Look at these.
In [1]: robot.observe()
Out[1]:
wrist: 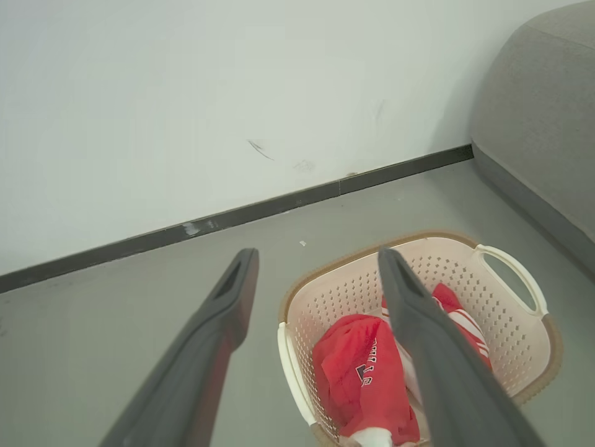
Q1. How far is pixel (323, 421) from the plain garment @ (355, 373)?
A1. Approximately 6.2 centimetres.

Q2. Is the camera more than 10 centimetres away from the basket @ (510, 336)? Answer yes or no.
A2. yes

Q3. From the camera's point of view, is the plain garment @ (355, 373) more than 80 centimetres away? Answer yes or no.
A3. no

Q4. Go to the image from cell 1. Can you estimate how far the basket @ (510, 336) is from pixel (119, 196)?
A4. approx 67.3 centimetres

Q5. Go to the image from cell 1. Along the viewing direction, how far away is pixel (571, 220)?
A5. Approximately 41.2 centimetres.

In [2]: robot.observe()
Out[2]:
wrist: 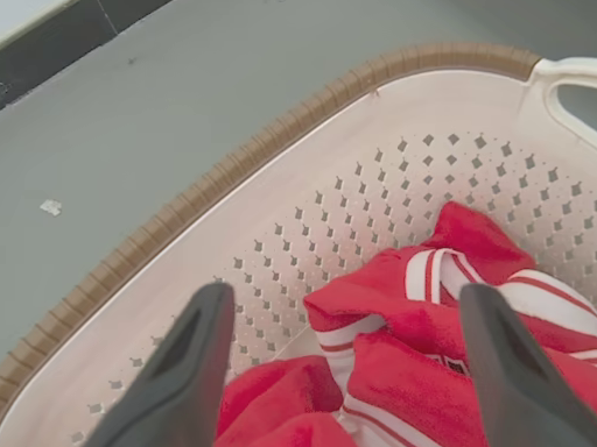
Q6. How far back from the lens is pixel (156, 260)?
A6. I'd say 22.1 centimetres.

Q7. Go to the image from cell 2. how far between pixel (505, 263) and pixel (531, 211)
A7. I get 3.6 centimetres.

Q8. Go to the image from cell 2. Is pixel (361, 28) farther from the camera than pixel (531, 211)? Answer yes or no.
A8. yes

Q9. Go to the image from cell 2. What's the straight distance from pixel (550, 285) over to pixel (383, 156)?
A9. The distance is about 9.6 centimetres.

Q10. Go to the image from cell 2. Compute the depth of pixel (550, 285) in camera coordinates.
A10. It's about 24.4 centimetres away.

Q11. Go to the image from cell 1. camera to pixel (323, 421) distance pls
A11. Estimated at 29.9 centimetres.

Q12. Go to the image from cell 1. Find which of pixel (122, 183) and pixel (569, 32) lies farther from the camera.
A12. Pixel (122, 183) is farther.

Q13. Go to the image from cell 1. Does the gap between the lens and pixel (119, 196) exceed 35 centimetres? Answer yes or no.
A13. yes

